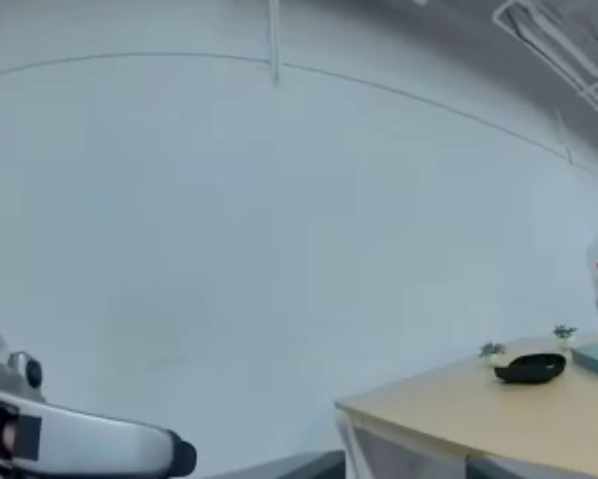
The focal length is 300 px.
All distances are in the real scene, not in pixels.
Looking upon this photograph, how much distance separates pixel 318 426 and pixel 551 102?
367.6cm

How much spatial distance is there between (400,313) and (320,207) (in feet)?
1.68

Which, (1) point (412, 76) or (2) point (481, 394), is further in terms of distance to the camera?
(1) point (412, 76)

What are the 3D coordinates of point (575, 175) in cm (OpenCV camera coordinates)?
(248.5, -76.1, 206.0)

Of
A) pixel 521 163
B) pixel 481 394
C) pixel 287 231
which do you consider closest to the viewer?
pixel 481 394

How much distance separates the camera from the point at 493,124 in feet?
5.91

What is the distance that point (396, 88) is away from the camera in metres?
1.57

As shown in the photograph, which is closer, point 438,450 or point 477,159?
point 438,450

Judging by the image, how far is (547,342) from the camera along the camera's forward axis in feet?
2.80

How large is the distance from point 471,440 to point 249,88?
1.43m

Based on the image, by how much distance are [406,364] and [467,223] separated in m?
0.82

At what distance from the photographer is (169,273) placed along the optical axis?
965 mm

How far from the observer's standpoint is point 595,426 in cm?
21.7

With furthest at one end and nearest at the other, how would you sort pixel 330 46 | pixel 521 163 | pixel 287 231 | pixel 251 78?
pixel 521 163 → pixel 330 46 → pixel 251 78 → pixel 287 231

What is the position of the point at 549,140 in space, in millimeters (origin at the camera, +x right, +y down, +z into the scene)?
(2129, -1037, 2080)

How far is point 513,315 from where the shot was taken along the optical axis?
1.25 meters

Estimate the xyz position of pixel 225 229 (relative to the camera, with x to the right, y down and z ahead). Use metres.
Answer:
(-0.245, -0.035, 1.056)

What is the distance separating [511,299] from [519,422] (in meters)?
1.22

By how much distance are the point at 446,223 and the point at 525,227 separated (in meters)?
0.72

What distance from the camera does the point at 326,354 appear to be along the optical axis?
0.97 metres

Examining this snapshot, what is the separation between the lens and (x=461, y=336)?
1.12 meters

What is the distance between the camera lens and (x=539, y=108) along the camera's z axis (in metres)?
2.23

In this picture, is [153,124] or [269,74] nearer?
[153,124]
